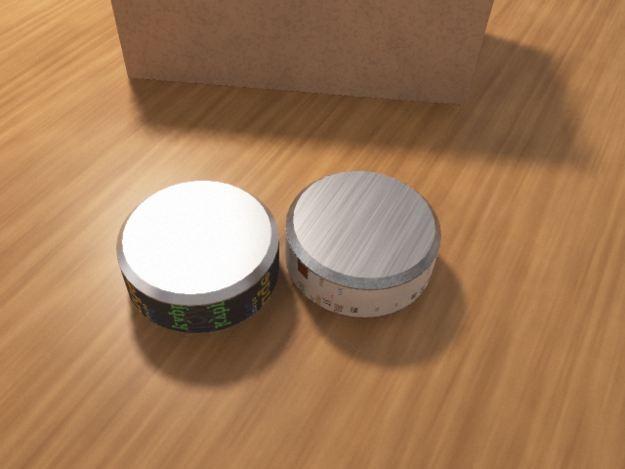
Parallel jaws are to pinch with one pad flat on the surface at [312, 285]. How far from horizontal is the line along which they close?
0 deg

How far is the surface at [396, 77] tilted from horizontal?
90 deg

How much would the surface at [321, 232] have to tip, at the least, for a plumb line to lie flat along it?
90 deg

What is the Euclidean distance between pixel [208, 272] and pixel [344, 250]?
0.070 metres

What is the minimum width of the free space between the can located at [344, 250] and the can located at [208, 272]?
0.004 metres

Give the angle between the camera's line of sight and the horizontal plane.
50 deg

